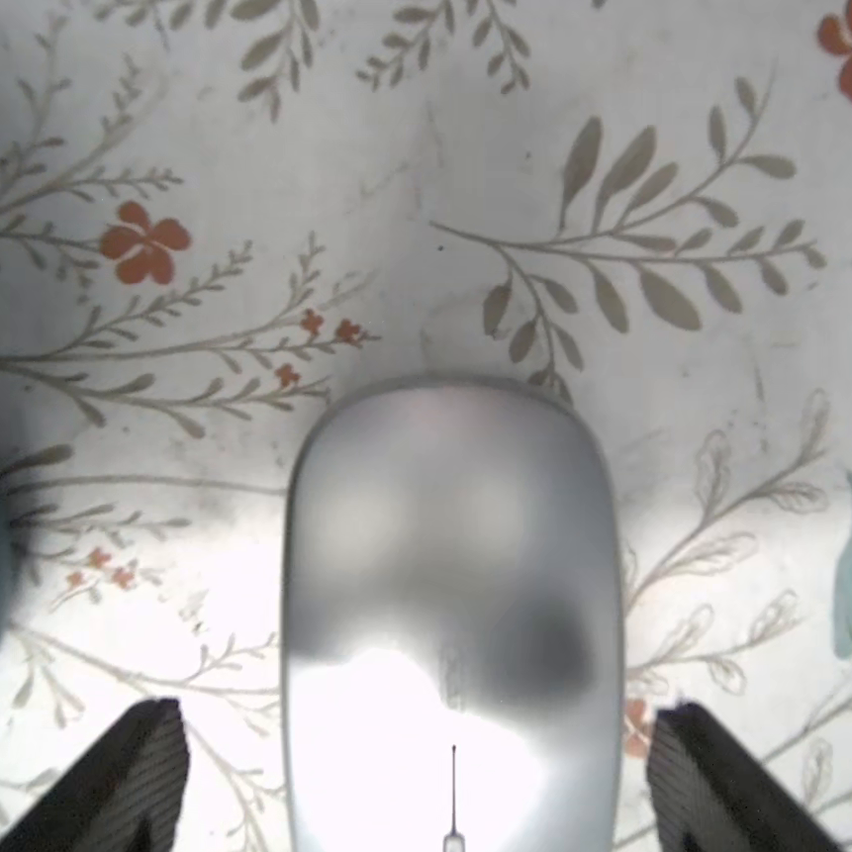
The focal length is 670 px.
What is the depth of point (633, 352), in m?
0.120
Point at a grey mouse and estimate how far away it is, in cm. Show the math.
Position in the image: (449, 570)
Endpoints: (283, 671), (622, 671)
Apparent size = 622 - 283 = 339 px
Actual size ~ 5.5 cm
Depth = focal length * actual size / apparent size = 670 * 5.5 / 339 = 10.9 cm
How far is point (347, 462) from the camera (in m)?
0.107
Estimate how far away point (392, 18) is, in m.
0.110
